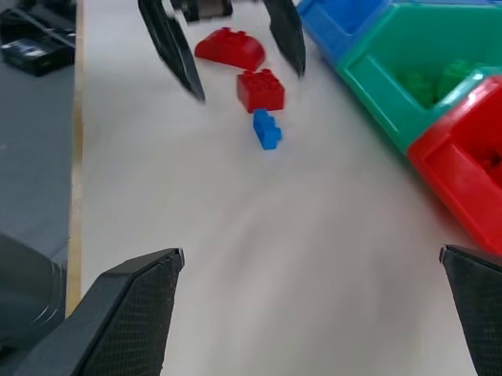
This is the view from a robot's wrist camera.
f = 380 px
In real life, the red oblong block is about 6cm long.
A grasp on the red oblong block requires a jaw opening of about 3cm.
